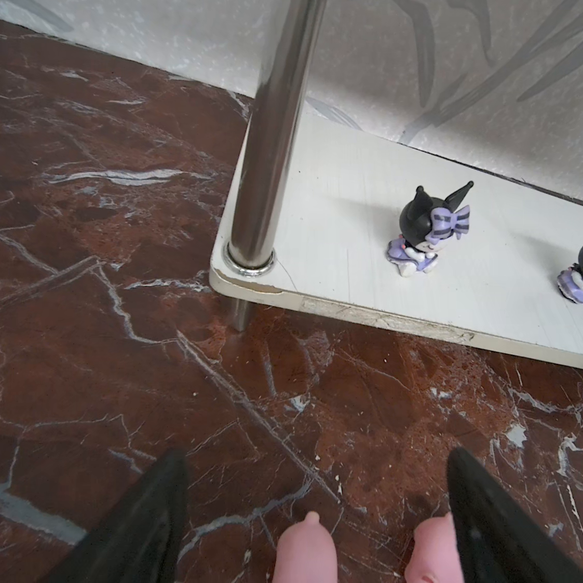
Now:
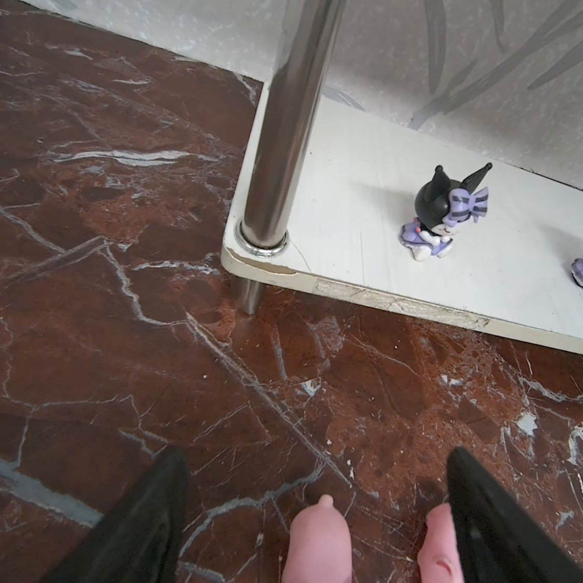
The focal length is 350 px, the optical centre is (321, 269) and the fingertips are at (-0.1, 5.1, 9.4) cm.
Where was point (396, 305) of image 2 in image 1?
[382, 321]
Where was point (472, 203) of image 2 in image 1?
[454, 221]
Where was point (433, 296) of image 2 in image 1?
[418, 311]
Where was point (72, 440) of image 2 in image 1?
[62, 460]
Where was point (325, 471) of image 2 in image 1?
[313, 487]
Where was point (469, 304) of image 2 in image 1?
[454, 319]
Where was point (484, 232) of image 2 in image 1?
[471, 246]
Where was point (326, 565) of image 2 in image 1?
[313, 580]
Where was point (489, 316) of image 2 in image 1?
[474, 331]
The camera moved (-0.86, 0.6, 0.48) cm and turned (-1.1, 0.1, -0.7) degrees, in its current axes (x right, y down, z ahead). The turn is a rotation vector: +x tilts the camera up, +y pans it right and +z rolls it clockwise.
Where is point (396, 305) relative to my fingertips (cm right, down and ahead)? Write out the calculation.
Match in image 1: (382, 321)
Lens distortion: small
Corrected for the turn = (382, 321) rotated by (1.1, -0.1, 0.7) degrees = (381, 315)
Disparity in x = 381 - 396 = -15 px
Pixels from centre = 381 - 321 = 60 px
Depth = (focal length * move right - pixels from centre * move ahead) / disparity = (350 * (-0.86) - 60 * 0.48) / (-15) = (-301 - 28.8) / (-15) = -329.8 / (-15) = 22.0 cm
Right of the camera ~ 4.7 cm
Down from the camera ~ 2.1 cm
Offset = (right, down, depth) - fingertips = (4.7, 2.1, 22.0) - (-0.1, 5.1, 9.4) = (4.8, -3.0, 12.6) cm
Between the fingers? no
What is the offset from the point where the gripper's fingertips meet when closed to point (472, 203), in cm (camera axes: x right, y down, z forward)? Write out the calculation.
Match in image 1: (454, 221)
Lens distortion: small
Corrected for the turn = (454, 221) rotated by (1.1, -0.1, 0.7) degrees = (454, 216)
Disparity in x = 454 - 472 = -18 px
Pixels from centre = 454 - 321 = 133 px
Depth = (focal length * move right - pixels from centre * move ahead) / disparity = (350 * (-0.86) - 133 * 0.48) / (-18) = (-301 - 63.84) / (-18) = -364.84 / (-18) = 20.3 cm
Right of the camera ~ 8.8 cm
Down from the camera ~ -3.6 cm
Offset = (right, down, depth) - fingertips = (8.8, -3.6, 20.3) - (-0.1, 5.1, 9.4) = (8.9, -8.7, 10.9) cm
Between the fingers? no
